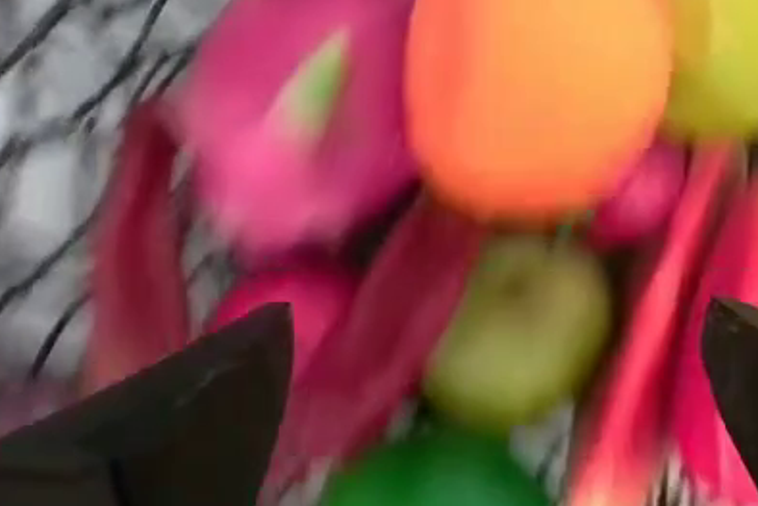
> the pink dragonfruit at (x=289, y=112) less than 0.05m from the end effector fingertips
no
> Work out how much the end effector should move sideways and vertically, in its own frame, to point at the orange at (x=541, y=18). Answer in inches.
right: 0.6in, then up: 1.9in
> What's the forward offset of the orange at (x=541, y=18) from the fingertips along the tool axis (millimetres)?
62mm
